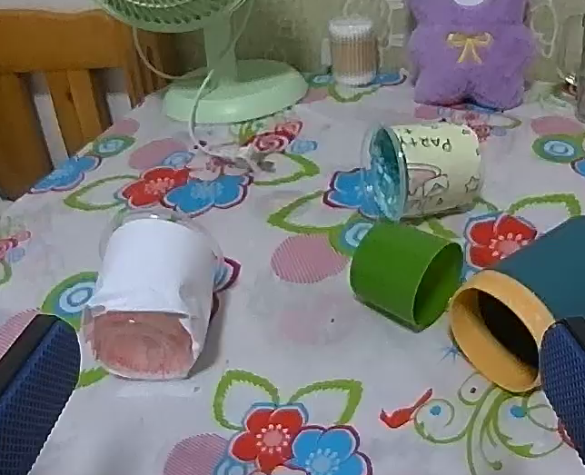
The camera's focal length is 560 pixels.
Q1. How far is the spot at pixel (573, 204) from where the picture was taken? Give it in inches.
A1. 15.7 in.

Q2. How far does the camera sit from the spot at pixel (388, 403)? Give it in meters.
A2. 0.275 m.

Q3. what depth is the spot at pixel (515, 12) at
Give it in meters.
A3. 0.522 m.

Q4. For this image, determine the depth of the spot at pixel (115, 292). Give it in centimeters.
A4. 27.5 cm.

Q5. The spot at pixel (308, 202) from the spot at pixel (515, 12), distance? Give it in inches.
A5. 12.4 in.

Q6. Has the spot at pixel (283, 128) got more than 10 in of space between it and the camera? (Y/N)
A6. Y.

